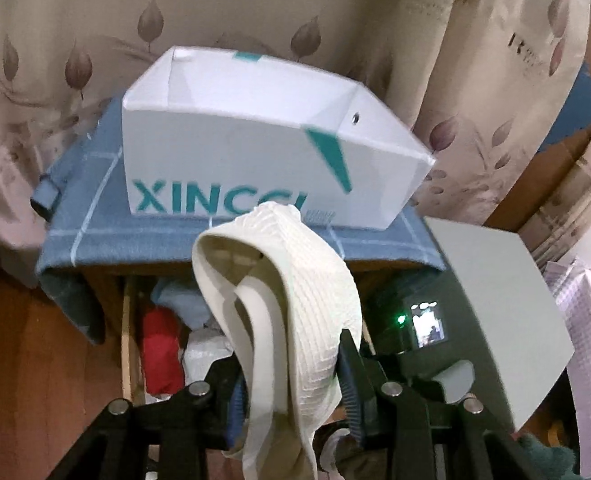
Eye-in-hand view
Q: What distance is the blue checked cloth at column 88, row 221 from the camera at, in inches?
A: 8.6 inches
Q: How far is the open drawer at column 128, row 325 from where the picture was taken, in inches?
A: 12.5 inches
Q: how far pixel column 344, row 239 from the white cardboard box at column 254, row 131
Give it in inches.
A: 6.1 inches
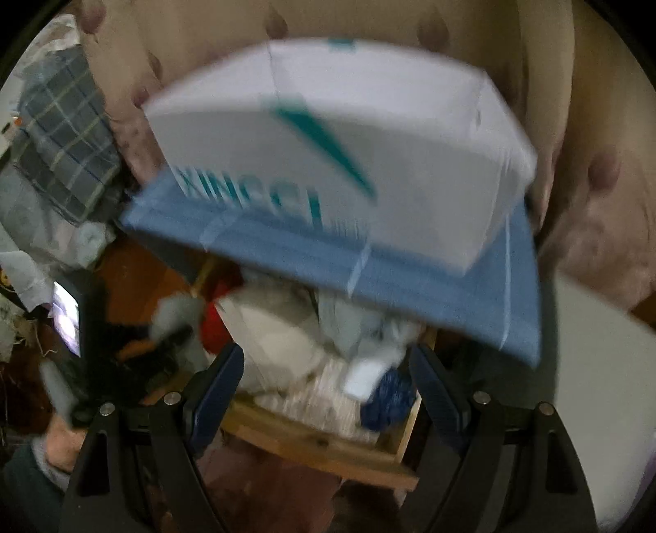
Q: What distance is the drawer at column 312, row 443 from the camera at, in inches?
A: 9.9 inches
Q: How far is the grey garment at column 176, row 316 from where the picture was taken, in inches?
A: 9.7 inches
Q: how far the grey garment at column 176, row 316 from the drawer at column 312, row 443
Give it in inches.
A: 8.4 inches
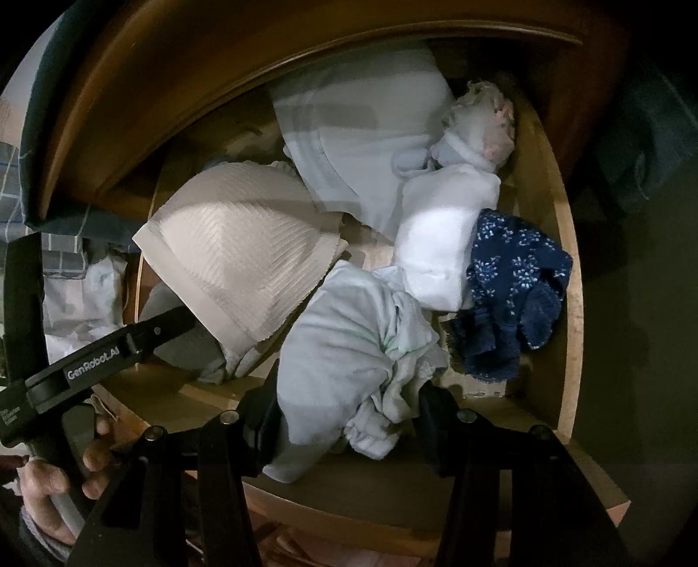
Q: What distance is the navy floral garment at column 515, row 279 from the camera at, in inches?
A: 4.3 inches
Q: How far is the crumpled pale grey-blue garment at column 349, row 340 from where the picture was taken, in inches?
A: 3.8 inches
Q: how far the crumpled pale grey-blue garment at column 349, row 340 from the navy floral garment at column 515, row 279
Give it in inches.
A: 3.2 inches
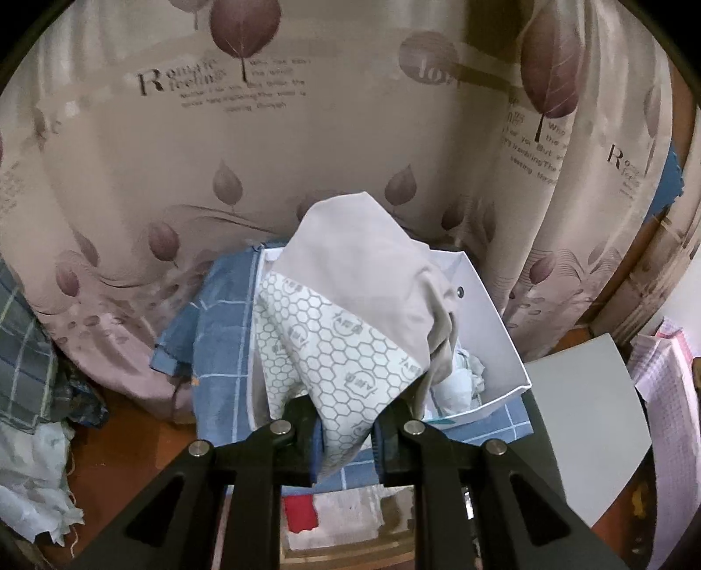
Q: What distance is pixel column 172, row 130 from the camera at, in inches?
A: 10.9 inches
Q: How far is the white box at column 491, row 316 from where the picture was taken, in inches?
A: 12.8 inches
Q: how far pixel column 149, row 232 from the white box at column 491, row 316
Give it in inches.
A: 22.5 inches
